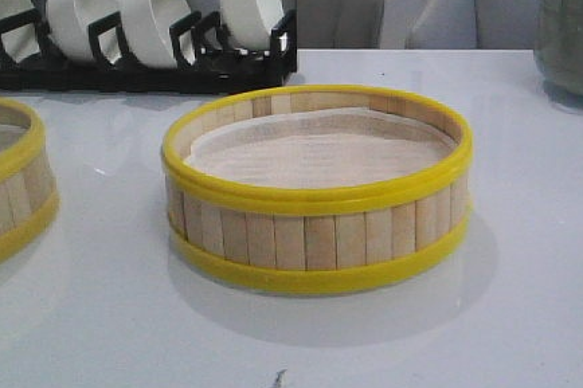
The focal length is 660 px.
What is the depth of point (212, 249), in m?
0.41
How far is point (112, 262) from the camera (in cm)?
44.4
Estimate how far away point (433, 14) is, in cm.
103.7
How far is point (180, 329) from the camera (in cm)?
37.8
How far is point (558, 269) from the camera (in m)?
0.43
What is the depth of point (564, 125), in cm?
68.3
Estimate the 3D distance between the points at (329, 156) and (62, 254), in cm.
20.7
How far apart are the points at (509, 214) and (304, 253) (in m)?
0.18
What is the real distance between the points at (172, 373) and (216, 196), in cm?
10.4
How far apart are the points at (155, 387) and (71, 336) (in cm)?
7.0
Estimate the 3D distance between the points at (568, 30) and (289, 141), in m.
0.33
